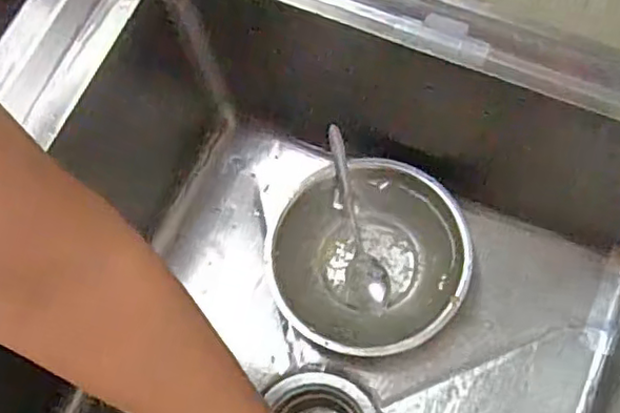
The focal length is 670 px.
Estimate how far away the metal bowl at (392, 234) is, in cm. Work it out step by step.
Edge pixels: (264, 254), (474, 254)
Real size parallel to the image plane ≈ 17.8 cm
Size in pixels = 474 − 264 = 210 px
Distance = focal length × real size ÷ size in pixels = 670 × 17.8 ÷ 210 = 56.8 cm
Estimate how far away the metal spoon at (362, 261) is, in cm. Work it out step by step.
Edge pixels: (338, 126), (360, 306)
Real size parallel to the image plane ≈ 15.6 cm
Size in pixels = √((360 − 338)² + (306 − 126)²) = 181 px
Distance = focal length × real size ÷ size in pixels = 670 × 15.6 ÷ 181 = 57.7 cm
